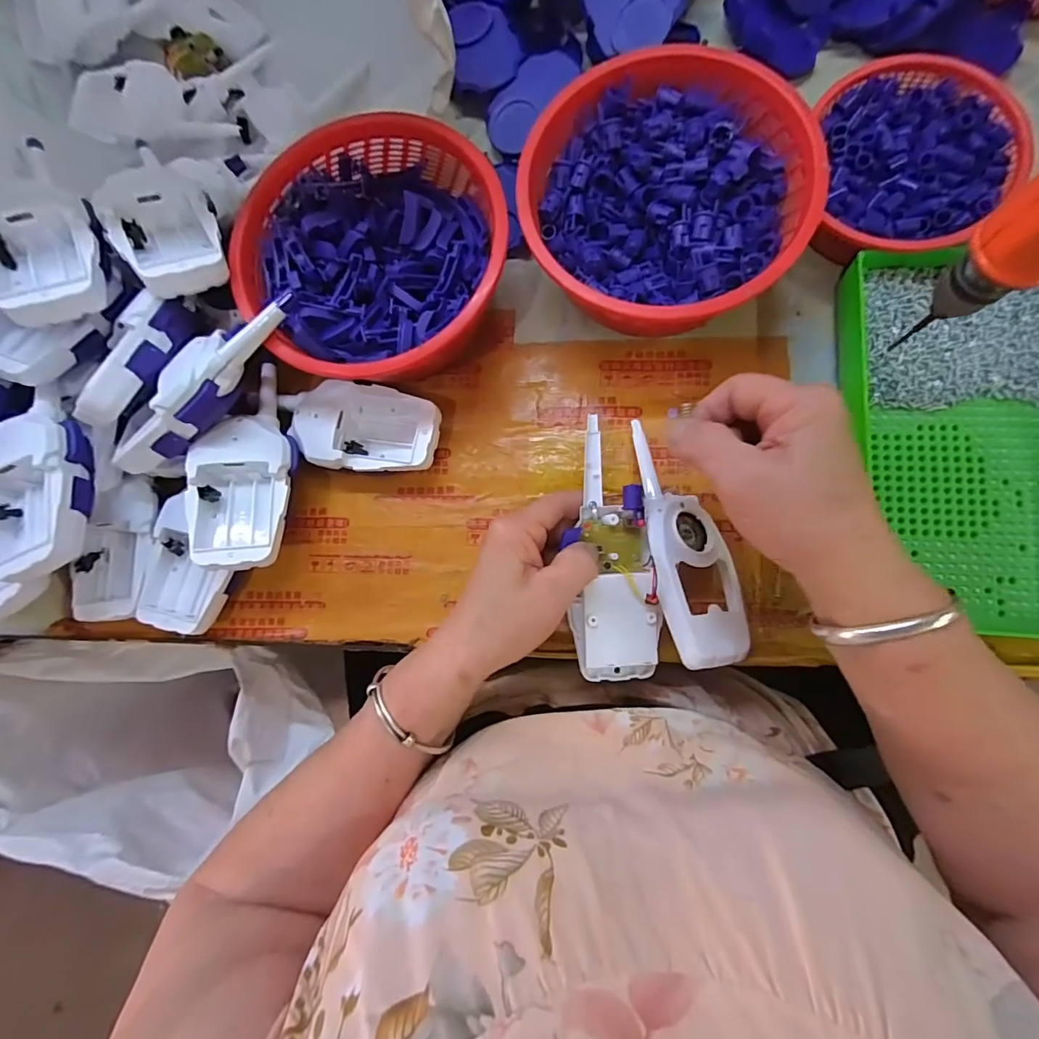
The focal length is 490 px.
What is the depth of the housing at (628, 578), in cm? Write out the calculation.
Edges: (594, 413), (618, 681)
Physical span: about 17.2 cm
Apparent span = sqrt((618 - 594)^2 + (681 - 413)^2) = 269 px
Distance = focal length * physical span / apparent span = 490 * 17.2 / 269 = 31.3 cm
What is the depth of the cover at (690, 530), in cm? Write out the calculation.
Edges: (640, 421), (690, 670)
Physical span: about 16.4 cm
Apparent span = sqrt((690 - 640)^2 + (670 - 421)^2) = 254 px
Distance = focal length * physical span / apparent span = 490 * 16.4 / 254 = 31.6 cm
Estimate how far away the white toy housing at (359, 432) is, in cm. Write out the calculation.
Edges: (278, 406), (440, 423)
Physical span: about 12.1 cm
Apparent span = sqrt((440 - 278)^2 + (423 - 406)^2) = 163 px
Distance = focal length * physical span / apparent span = 490 * 12.1 / 163 = 36.4 cm
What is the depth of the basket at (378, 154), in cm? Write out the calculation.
Edges: (227, 248), (507, 246)
Physical span: about 19.7 cm
Apparent span = sqrt((507 - 227)^2 + (248 - 246)^2) = 280 px
Distance = focal length * physical span / apparent span = 490 * 19.7 / 280 = 34.5 cm
